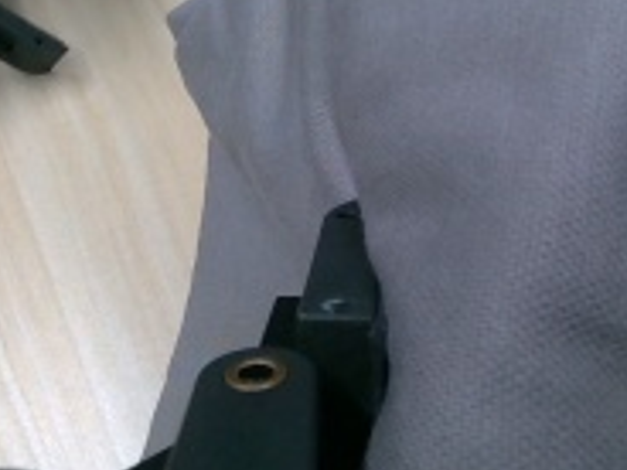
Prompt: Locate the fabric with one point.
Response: column 567, row 131

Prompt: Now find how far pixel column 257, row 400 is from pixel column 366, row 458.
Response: approx 15 mm

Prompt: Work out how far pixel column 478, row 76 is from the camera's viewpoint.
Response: It's about 77 mm away.

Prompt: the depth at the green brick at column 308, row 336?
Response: I can't see the green brick here.

